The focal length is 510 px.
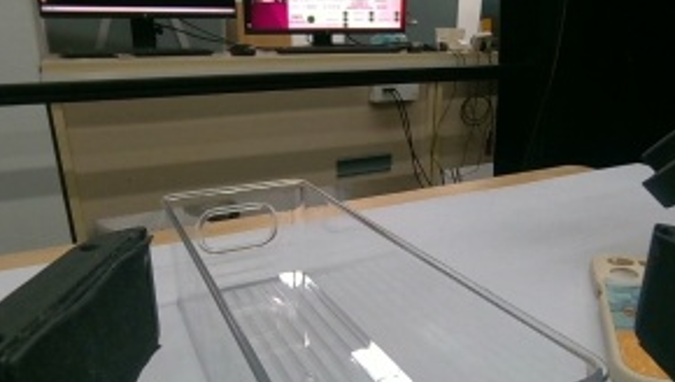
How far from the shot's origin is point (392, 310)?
0.26 m

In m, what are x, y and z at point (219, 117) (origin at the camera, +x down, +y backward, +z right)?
(-0.215, -1.499, -0.346)

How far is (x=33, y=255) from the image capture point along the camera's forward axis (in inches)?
18.71

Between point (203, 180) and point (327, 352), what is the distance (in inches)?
51.83

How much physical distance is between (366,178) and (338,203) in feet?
4.92

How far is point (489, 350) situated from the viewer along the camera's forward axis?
0.636 ft

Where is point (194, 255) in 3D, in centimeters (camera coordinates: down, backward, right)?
(2.9, -22.7, -6.5)

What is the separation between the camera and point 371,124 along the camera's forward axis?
68.47 inches

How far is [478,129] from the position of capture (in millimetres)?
1963

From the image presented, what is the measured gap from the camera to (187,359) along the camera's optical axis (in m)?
0.28

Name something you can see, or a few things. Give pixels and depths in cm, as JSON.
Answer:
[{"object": "case", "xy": [622, 320], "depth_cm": 29.1}, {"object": "tray", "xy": [313, 320], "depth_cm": 31.4}]

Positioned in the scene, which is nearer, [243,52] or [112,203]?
[112,203]

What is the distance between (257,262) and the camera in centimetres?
36.5

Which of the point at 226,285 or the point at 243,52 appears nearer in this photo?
the point at 226,285

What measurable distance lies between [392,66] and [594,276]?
50.25 inches

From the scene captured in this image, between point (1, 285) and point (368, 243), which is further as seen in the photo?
point (1, 285)

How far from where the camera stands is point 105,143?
1376 mm

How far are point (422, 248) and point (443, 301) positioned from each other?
0.21m
